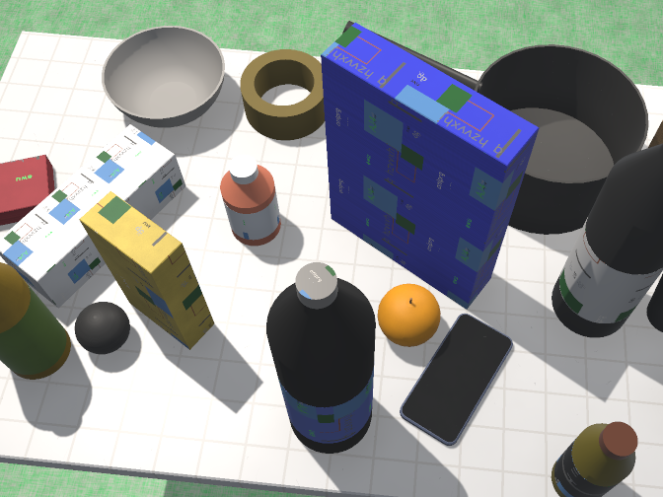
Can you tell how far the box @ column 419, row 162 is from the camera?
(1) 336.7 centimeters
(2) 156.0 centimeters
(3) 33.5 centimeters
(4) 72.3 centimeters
(4) 72.3 centimeters

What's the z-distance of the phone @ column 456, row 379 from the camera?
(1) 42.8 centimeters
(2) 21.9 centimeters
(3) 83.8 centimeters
(3) 83.8 centimeters

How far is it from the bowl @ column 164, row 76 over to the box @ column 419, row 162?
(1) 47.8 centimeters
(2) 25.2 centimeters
(1) 47.8 centimeters

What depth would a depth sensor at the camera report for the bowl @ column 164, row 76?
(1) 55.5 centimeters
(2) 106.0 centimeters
(2) 106.0 centimeters

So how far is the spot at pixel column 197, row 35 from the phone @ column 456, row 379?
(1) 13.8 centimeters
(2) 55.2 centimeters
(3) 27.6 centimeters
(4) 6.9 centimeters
(2) 55.2 centimeters

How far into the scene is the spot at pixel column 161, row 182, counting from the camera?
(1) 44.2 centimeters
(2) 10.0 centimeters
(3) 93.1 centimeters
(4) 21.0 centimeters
(3) 93.1 centimeters

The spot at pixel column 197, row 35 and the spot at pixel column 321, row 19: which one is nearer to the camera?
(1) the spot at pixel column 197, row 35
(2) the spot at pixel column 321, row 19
(1) the spot at pixel column 197, row 35

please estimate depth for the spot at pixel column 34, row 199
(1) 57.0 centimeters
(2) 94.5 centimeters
(2) 94.5 centimeters

